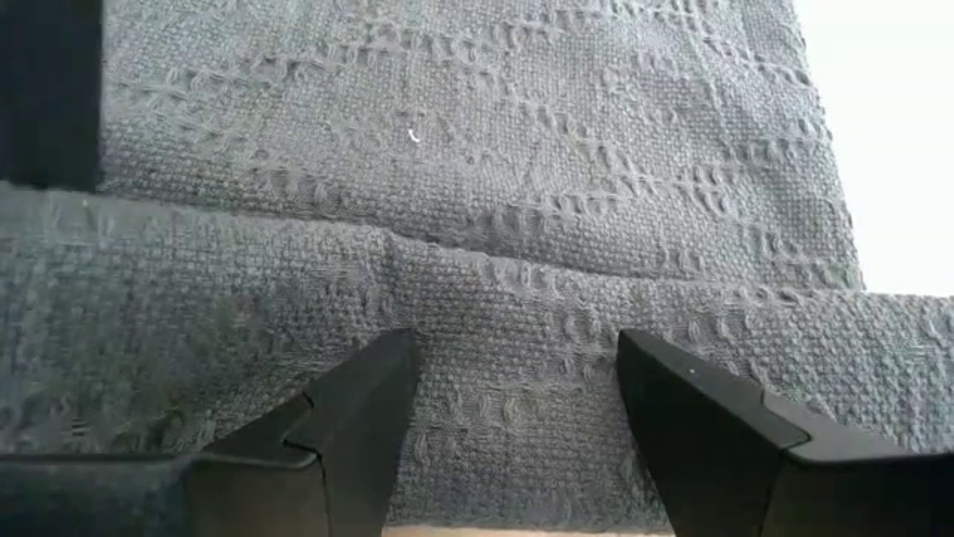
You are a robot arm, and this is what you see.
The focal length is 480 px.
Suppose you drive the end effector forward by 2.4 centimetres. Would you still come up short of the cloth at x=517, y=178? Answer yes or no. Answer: yes
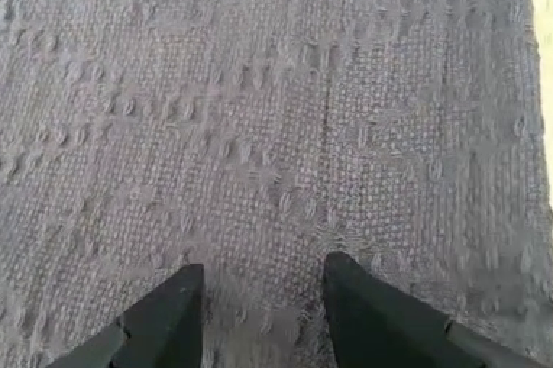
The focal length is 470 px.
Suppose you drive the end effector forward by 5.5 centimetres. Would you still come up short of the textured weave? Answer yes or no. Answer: no
